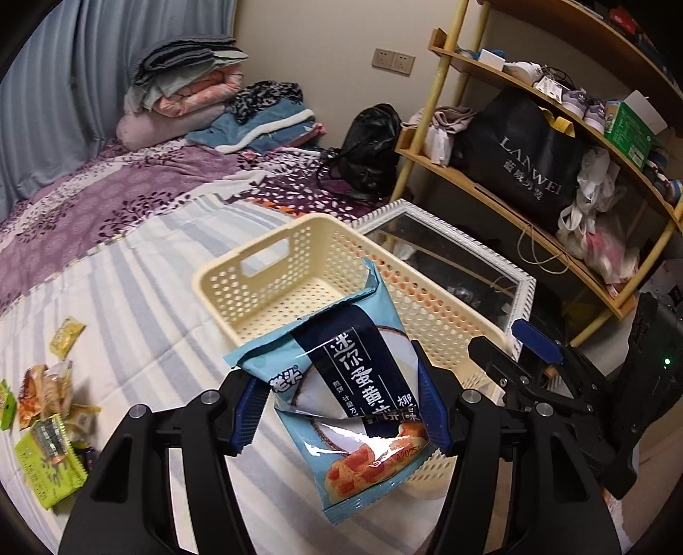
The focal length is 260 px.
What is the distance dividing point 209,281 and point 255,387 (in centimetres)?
18.4

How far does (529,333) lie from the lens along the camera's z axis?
7.41 inches

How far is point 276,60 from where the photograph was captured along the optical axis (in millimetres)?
988

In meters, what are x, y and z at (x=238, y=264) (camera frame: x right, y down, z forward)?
(-0.105, -0.017, 0.262)

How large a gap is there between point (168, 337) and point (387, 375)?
30.1cm

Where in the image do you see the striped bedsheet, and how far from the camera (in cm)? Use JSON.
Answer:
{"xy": [127, 299], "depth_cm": 30.7}

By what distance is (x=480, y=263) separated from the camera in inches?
21.21

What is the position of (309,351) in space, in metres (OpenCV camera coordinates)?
(-0.011, 0.026, 0.092)

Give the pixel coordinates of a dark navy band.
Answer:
[354,385]

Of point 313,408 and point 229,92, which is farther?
point 229,92

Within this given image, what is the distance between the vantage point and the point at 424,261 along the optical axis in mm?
510

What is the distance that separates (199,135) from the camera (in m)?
0.95

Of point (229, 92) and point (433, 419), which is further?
point (229, 92)

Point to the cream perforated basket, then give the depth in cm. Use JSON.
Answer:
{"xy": [239, 273], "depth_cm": 26.9}

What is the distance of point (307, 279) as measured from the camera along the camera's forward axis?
384 mm

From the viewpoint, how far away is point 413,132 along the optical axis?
600mm

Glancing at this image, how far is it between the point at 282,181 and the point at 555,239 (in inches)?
33.03

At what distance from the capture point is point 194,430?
5.8 centimetres

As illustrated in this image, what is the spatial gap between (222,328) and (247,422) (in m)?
0.14

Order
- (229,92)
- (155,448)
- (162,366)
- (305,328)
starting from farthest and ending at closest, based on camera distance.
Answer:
(229,92)
(162,366)
(305,328)
(155,448)
